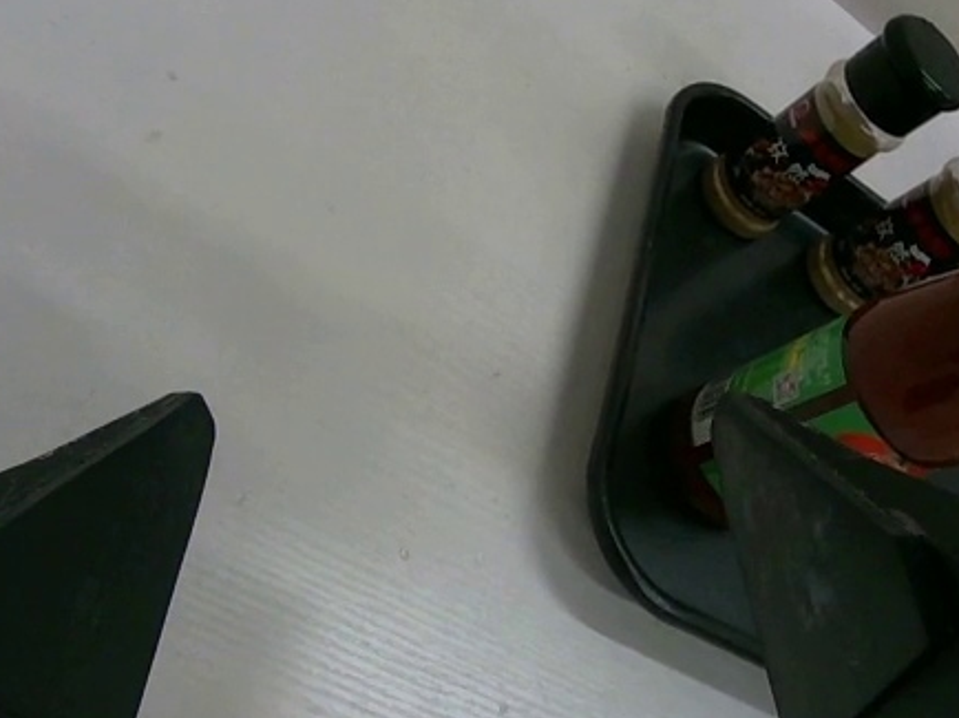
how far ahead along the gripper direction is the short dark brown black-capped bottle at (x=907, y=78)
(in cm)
17.6 centimeters
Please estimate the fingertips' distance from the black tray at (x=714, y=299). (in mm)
230 millimeters
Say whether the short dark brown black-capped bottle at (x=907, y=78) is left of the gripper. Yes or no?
no
